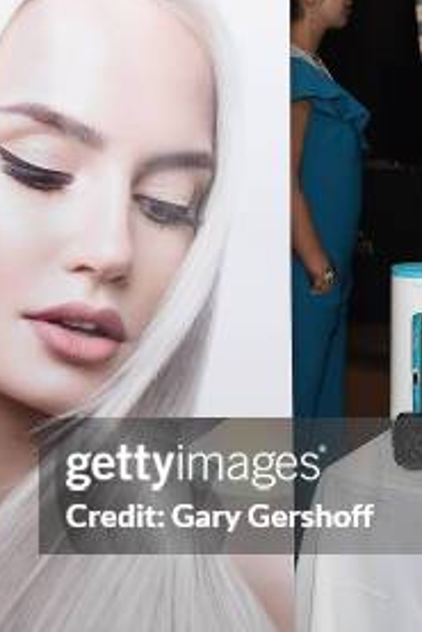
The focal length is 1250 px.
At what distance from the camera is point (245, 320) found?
70.3 inches

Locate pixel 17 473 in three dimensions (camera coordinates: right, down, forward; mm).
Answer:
(-292, 236, 1873)

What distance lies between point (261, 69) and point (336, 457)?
615 mm

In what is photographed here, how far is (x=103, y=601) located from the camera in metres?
1.90

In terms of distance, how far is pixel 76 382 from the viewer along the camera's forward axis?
1813 millimetres

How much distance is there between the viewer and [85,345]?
179 centimetres

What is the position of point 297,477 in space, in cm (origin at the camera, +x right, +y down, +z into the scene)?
(14, 25, 199)

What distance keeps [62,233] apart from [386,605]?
698 millimetres

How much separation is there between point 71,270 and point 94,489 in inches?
13.4

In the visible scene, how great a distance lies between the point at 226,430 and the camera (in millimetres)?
1833

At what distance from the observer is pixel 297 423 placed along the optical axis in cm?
248

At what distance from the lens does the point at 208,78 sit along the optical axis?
171 centimetres

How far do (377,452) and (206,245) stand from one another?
0.42m

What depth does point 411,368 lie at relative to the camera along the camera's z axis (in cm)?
189

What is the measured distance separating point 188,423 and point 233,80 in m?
0.50

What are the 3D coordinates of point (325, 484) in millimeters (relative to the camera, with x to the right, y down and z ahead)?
(164, 243, 1824)

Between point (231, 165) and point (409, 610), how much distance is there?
26.4 inches

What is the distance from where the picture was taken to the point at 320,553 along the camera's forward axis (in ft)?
5.86
